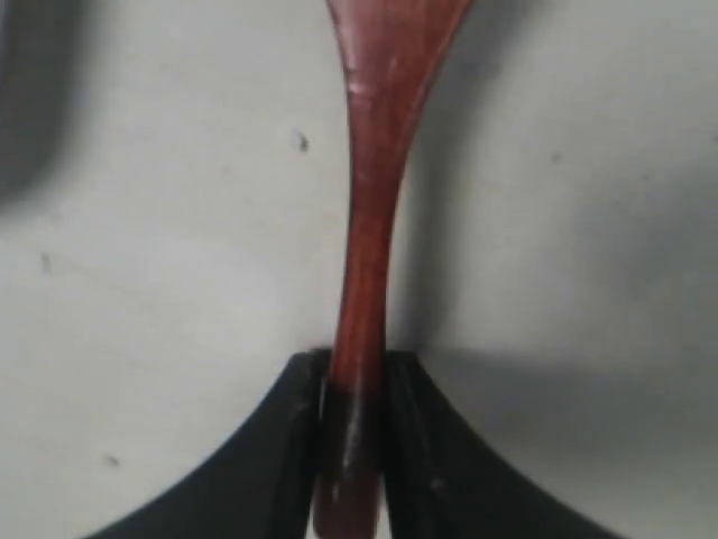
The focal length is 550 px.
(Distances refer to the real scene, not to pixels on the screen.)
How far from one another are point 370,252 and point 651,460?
0.11m

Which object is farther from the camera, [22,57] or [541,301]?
[541,301]

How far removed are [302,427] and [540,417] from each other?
0.07 m

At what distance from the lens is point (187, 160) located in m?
0.10

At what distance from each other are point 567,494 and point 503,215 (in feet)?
0.28

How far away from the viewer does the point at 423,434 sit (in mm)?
84

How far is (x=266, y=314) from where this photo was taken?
11.7 centimetres

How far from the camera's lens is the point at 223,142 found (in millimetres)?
98

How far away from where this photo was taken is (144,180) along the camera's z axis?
0.10m

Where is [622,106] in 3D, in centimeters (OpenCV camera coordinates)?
(4.7, -2.5, 10.0)

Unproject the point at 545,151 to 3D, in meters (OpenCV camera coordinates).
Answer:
(0.035, -0.018, 0.103)

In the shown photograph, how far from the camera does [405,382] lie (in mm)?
101

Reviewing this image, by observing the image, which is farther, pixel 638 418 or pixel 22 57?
pixel 638 418

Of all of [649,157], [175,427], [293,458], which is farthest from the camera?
[175,427]

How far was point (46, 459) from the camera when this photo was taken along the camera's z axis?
133mm

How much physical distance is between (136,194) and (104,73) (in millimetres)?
22

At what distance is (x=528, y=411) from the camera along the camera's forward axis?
13.6 cm
